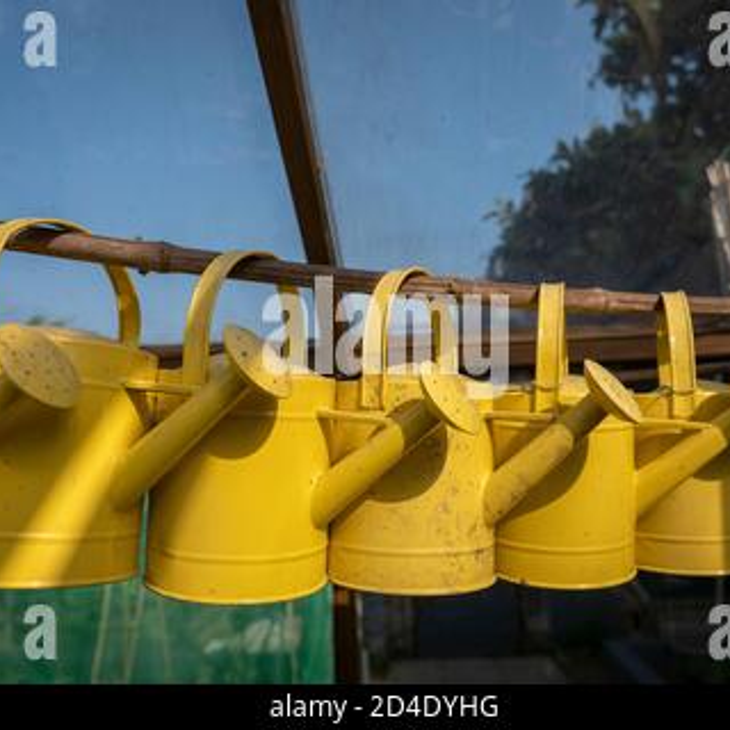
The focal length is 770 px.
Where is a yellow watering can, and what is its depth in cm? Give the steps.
Position in the image: (42, 448)
Edges: (23, 585), (65, 224)
Span in the image = √((65 - 23)² + (585 - 224)²) = 363 px
Actual span ≈ 26.6 cm
Depth = focal length · actual span / span in the image = 770 · 26.6 / 363 = 56.4 cm
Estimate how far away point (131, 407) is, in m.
0.607
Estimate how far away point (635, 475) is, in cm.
70.7
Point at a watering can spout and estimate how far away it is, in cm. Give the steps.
Position in the image: (201, 414)
Edges: (112, 498), (270, 347)
Span in the image = √((270 - 112)² + (498 - 347)²) = 219 px
Actual span ≈ 16.0 cm
Depth = focal length · actual span / span in the image = 770 · 16.0 / 219 = 56.3 cm
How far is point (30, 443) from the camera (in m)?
0.565
